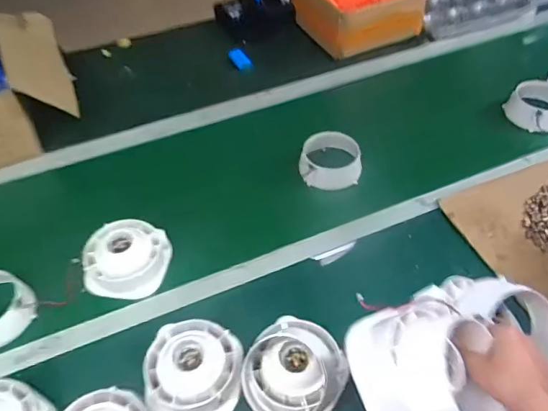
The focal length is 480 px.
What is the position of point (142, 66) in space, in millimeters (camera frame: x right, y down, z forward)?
(-342, -361, 1237)

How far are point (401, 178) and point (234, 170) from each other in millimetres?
436

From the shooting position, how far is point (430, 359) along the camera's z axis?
18.02 inches

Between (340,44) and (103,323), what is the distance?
0.867 metres

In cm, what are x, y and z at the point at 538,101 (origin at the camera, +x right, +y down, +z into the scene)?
(59.2, -23.2, 106.7)

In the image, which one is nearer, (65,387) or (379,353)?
(379,353)

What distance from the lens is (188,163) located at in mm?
1263

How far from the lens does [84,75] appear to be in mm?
1210

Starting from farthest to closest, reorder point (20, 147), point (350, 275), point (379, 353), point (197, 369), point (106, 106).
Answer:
point (106, 106), point (20, 147), point (350, 275), point (197, 369), point (379, 353)

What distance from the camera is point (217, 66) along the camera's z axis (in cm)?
126.0

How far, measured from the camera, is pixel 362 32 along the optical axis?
3.894 feet

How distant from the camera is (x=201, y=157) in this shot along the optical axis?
49.85 inches

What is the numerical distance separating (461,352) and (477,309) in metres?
0.079

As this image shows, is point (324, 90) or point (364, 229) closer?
point (364, 229)

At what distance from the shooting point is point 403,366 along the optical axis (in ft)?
1.552

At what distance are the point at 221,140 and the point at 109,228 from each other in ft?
1.676

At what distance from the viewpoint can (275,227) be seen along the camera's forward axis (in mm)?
1315

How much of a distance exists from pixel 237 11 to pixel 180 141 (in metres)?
0.404

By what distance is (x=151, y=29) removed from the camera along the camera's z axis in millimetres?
1982

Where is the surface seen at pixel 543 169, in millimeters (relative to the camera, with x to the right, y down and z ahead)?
(538, -72, 954)

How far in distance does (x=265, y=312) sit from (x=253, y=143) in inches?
23.23

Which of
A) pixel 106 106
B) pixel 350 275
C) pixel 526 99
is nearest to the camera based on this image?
pixel 350 275
